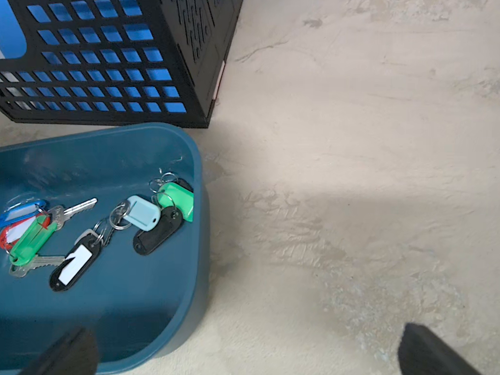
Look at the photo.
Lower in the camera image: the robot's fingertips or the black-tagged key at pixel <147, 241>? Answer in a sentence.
The robot's fingertips are lower in the camera image.
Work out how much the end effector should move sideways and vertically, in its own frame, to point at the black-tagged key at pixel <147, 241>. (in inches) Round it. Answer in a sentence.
To line the gripper up with the black-tagged key at pixel <147, 241> in its own frame, it should move 3 inches to the left and 4 inches down.
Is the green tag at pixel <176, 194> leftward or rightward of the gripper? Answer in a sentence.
With the gripper as reference, the green tag at pixel <176, 194> sits to the left.
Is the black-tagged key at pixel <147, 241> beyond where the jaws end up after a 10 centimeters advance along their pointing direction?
yep
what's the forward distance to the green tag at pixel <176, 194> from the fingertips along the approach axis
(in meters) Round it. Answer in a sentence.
The forward distance from the fingertips along the gripper's axis to the green tag at pixel <176, 194> is 0.19 meters.
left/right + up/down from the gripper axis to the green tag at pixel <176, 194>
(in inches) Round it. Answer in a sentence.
The in-plane displacement from the gripper axis to the green tag at pixel <176, 194> amounts to 3 inches to the left and 3 inches down.
